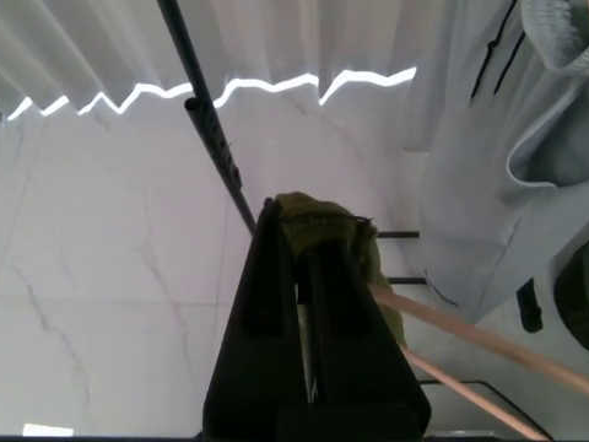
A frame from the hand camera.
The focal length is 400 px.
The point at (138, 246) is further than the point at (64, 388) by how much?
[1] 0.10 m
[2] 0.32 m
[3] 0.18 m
[3] 0.18 m
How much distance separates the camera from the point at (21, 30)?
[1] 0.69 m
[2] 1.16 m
[2] 1.16 m
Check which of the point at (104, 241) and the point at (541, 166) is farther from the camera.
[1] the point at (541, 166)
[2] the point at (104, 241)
[2] the point at (104, 241)
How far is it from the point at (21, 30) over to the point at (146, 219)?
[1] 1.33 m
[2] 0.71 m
[2] 0.71 m
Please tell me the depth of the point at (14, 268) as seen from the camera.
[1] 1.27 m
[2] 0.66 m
[1] 1.27 m
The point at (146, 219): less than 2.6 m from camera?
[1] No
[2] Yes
[2] Yes
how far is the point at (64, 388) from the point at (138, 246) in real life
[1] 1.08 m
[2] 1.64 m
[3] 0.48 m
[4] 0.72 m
[3] 0.48 m
